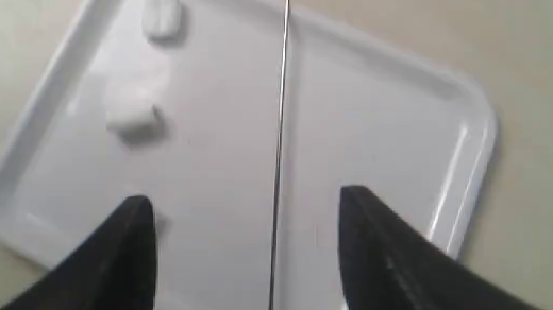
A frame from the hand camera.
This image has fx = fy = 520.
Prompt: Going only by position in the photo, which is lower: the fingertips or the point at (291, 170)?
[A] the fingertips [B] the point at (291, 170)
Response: A

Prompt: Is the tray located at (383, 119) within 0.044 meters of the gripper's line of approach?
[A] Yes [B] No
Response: B

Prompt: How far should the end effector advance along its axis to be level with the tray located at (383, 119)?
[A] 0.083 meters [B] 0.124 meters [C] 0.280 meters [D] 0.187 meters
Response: D

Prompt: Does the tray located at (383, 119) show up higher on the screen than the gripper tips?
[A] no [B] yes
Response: B

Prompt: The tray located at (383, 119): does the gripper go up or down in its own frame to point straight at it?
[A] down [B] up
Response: A

